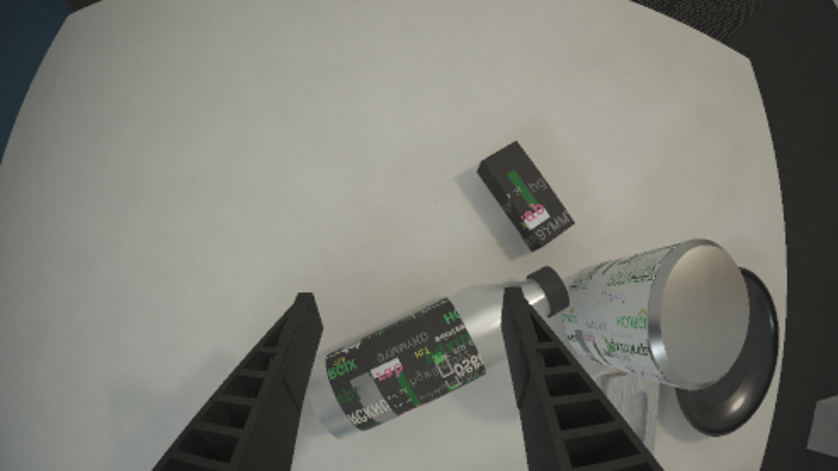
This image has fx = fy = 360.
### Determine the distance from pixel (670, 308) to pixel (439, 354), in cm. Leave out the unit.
12

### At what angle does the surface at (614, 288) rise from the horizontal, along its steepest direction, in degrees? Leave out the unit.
90

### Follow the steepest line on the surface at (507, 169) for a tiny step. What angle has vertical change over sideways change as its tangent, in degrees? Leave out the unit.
0

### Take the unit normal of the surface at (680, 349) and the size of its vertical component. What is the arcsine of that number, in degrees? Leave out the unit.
90

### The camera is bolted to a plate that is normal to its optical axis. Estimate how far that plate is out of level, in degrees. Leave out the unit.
11

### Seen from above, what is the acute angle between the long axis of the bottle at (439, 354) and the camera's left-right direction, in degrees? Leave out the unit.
26

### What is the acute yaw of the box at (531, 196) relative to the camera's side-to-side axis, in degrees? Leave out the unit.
57

